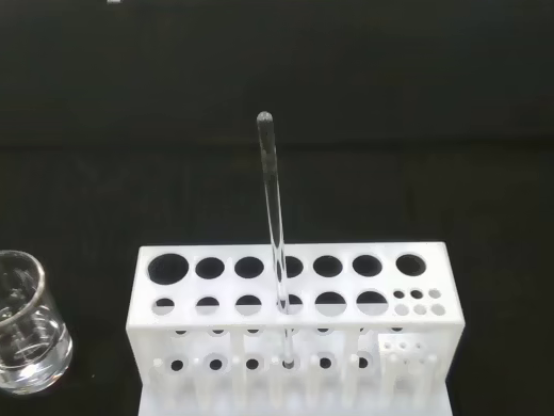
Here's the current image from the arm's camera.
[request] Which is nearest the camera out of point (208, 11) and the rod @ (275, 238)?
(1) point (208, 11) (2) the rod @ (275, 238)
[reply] 2
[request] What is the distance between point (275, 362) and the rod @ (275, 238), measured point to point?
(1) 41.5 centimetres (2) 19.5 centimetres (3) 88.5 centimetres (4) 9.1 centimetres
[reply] 4
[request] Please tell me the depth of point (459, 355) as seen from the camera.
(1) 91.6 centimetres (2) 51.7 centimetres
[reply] 2
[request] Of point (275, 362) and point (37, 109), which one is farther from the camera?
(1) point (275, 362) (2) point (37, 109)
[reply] 2
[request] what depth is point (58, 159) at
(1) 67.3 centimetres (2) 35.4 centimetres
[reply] 1
